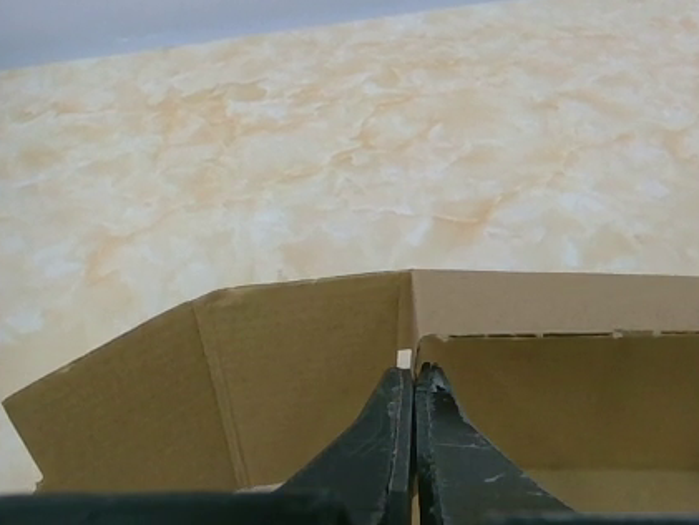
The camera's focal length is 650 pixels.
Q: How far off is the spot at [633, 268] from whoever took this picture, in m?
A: I'd estimate 0.332 m.
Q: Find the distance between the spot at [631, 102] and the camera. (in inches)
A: Approximately 17.3 in.
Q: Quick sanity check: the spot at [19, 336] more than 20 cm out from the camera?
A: Yes.
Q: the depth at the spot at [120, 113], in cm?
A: Its depth is about 45.8 cm.
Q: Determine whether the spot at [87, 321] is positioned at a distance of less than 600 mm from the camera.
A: Yes.
